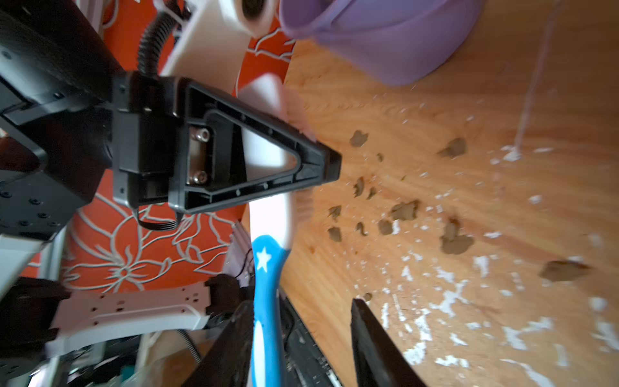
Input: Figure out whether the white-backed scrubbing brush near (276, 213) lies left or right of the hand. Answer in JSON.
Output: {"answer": "left"}
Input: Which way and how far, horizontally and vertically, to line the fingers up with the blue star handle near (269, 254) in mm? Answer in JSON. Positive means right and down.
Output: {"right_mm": -19, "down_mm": -4}
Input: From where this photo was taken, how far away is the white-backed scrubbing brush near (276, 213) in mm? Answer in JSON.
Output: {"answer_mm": 120}
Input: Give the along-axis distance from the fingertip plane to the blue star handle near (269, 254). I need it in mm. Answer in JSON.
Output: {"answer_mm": 30}
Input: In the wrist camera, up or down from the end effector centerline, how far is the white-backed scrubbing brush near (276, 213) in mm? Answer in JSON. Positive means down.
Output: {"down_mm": -23}
